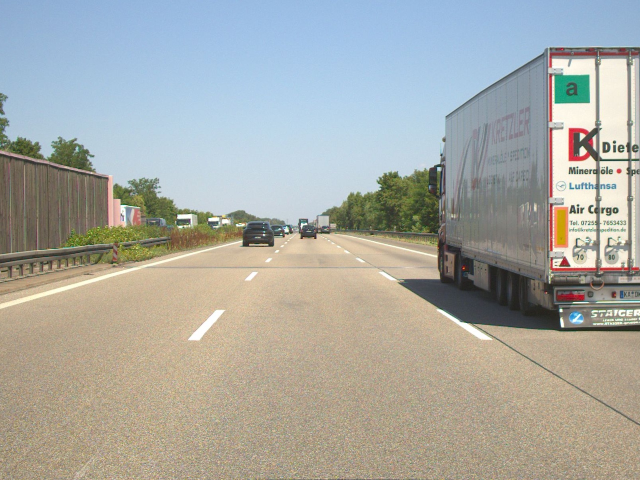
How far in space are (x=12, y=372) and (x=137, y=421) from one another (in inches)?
144

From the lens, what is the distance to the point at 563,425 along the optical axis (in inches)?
409

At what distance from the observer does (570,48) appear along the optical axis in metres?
18.0

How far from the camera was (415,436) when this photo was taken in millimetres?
9869

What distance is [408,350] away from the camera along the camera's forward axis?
16.3 metres

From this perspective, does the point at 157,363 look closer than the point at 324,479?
No

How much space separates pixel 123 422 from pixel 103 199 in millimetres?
44252

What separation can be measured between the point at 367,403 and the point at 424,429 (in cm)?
140

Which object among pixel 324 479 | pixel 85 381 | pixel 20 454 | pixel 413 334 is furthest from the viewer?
pixel 413 334

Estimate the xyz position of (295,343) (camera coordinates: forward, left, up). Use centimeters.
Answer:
(1735, 31, -130)

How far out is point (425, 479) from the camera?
27.1 ft

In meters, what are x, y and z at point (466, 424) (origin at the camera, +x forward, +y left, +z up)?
(10.51, -1.12, -1.40)

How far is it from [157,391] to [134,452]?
127 inches

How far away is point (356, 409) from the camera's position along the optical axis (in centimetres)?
1135

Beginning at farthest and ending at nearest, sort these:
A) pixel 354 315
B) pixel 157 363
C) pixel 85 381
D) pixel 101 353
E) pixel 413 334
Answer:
1. pixel 354 315
2. pixel 413 334
3. pixel 101 353
4. pixel 157 363
5. pixel 85 381

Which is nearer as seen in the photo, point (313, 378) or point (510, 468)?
point (510, 468)

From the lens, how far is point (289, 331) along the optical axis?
19.0 metres

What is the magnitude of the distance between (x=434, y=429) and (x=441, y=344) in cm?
703

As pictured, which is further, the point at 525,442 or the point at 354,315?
the point at 354,315

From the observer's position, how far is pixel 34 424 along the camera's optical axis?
411 inches

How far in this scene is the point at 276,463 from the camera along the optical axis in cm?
877

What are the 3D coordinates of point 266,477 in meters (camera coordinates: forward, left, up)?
(8.35, 0.33, -1.43)

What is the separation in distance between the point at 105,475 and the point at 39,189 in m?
34.1
